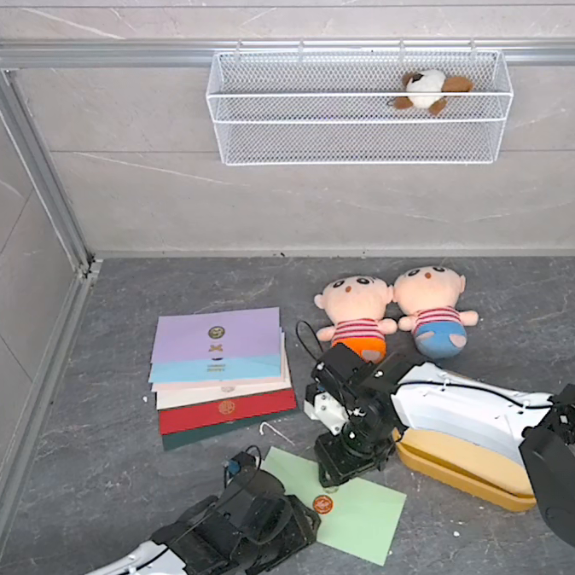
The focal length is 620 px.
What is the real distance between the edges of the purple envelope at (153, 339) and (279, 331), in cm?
22.3
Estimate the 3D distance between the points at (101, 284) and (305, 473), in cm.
56.6
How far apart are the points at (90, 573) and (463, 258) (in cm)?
88.8
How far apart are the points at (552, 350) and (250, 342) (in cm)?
52.9
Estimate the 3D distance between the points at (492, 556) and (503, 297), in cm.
48.0
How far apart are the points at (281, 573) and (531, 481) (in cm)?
43.4
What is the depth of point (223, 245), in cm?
125.6
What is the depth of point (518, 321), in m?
1.128
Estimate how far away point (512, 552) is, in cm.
86.6
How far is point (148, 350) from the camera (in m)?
1.078
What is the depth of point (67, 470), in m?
0.948
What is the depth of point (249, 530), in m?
0.688
